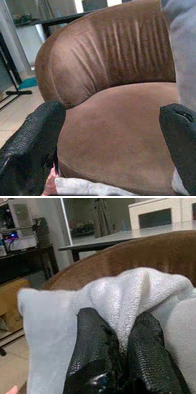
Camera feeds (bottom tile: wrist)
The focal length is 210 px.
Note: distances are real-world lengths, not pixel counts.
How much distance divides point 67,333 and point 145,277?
0.052 meters

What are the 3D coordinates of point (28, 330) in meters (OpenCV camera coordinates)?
(-0.047, 0.023, 0.143)

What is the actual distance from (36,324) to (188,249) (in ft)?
1.995

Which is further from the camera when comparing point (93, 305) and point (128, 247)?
point (128, 247)

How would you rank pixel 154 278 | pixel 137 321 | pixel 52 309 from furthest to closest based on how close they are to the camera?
pixel 52 309 > pixel 154 278 > pixel 137 321

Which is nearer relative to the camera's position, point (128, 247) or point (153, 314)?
point (153, 314)

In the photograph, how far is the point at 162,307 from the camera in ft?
0.306

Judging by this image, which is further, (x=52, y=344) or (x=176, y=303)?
(x=52, y=344)

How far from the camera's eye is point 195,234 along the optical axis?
653 mm

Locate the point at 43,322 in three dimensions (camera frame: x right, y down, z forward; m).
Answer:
(-0.035, 0.017, 0.135)

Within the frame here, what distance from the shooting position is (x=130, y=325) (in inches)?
3.00

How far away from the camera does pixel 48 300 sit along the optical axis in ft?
0.464

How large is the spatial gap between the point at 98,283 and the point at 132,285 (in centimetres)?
2.1

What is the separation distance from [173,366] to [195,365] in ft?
0.059

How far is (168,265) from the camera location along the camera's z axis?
0.663m

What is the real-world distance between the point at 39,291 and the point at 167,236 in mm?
653

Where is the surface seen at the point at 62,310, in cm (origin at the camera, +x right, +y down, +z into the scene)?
(-2.1, 0.9, 12.7)

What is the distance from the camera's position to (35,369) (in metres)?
0.122

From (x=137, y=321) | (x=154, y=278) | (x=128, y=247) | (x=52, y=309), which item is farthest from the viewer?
(x=128, y=247)

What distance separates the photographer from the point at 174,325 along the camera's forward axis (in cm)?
8.6

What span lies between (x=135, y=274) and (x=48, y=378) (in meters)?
0.071

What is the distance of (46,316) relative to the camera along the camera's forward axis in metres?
0.135

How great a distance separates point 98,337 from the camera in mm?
70
